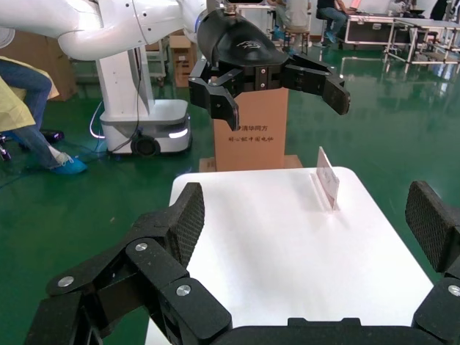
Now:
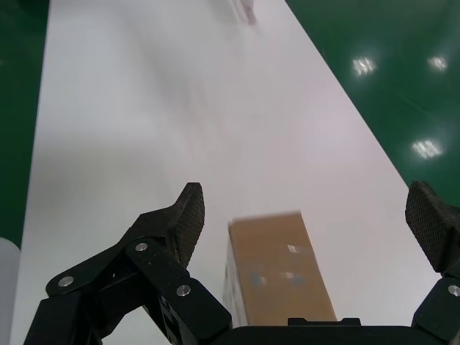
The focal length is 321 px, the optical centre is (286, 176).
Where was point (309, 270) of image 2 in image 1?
out of view
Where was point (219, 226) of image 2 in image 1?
out of view
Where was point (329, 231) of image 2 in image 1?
out of view
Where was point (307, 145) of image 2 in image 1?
out of view
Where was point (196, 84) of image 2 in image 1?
[287, 278]
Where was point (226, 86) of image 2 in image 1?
[315, 282]
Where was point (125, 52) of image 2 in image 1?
[225, 243]
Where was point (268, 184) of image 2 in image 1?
out of view
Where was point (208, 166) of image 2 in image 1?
out of view
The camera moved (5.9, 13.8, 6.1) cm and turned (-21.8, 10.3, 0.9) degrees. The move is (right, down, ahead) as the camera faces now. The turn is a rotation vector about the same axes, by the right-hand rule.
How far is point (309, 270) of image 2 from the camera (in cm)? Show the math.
Match in image 1: out of view, so can't triangulate
Depth ≈ 20.3 cm
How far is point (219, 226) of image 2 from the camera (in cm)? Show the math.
Match in image 1: out of view, so can't triangulate
Depth ≈ 47.5 cm
